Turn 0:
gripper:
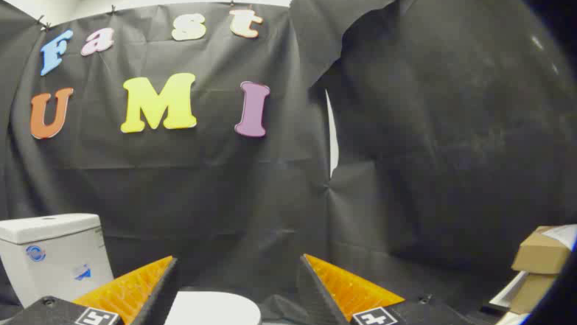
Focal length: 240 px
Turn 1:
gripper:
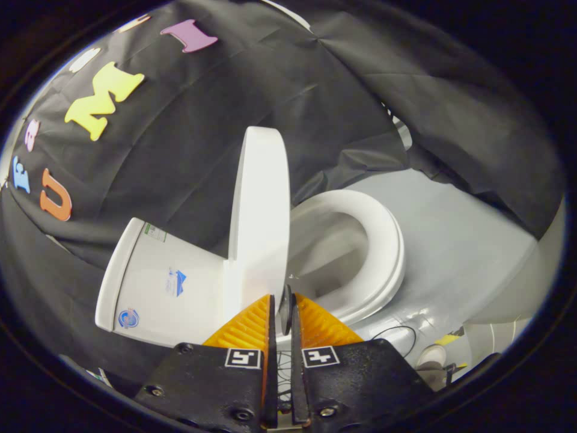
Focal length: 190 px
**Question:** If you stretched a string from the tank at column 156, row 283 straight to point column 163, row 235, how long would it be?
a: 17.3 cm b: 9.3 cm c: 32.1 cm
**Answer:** a

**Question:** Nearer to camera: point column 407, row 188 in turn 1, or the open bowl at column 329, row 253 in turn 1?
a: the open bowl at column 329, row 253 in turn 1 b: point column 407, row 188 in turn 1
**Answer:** a

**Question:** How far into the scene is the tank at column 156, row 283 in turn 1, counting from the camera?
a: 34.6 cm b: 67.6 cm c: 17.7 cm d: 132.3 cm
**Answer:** a

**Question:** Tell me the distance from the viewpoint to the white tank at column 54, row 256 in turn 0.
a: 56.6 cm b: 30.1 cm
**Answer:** b

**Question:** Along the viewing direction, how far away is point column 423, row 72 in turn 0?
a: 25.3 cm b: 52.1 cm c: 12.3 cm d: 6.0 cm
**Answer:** b

